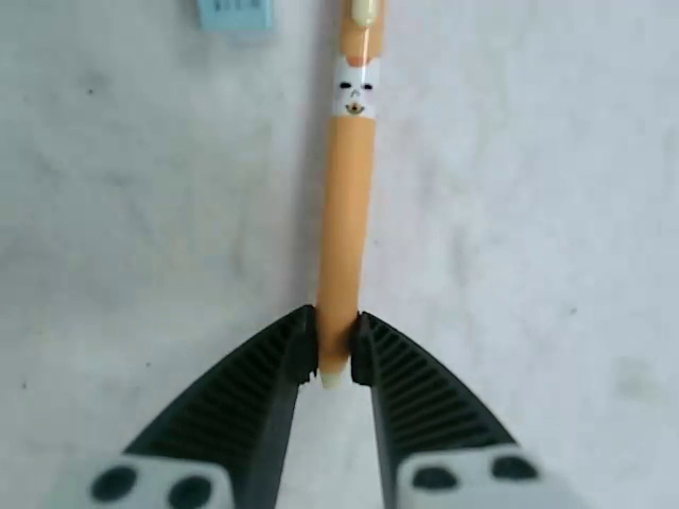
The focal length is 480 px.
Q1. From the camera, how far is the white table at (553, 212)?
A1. Roughly 0.15 metres.

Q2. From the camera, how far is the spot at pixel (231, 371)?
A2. Roughly 0.11 metres.

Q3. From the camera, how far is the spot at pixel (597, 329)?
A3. Roughly 0.16 metres.

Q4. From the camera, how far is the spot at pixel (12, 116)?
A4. Roughly 0.13 metres.

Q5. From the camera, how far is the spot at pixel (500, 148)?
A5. Roughly 0.14 metres.

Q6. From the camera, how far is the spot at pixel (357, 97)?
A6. Roughly 0.12 metres.

